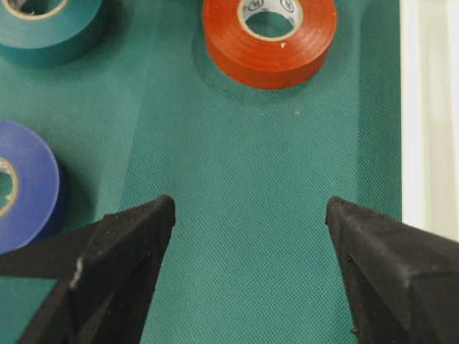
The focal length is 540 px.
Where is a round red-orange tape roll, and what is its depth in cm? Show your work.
Position in the image: (260, 61)
Endpoints: (205, 37), (332, 37)
Span in the image = 332 - 205 = 127 px
Actual span ≈ 6.9 cm
Depth = focal length × actual span / span in the image = 540 × 6.9 / 127 = 29.3 cm
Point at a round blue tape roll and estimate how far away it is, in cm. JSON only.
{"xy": [31, 212], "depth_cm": 24.9}
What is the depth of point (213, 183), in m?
0.28
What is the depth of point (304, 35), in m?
0.29
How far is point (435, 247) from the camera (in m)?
0.10
